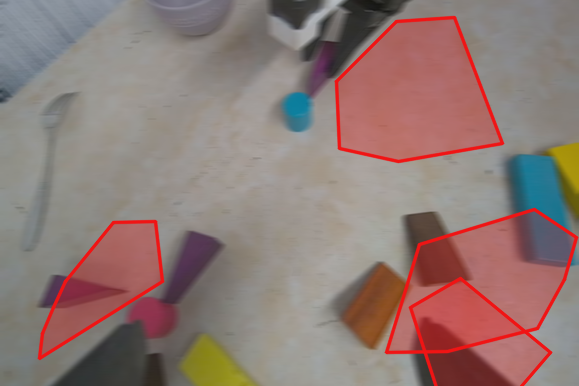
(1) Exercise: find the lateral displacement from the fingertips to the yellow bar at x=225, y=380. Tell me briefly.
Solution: It comes to 3.4cm left.
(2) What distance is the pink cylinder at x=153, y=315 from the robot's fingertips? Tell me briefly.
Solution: I estimate 18.1cm.
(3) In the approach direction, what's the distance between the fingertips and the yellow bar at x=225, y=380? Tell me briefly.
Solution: It's 7.1cm.
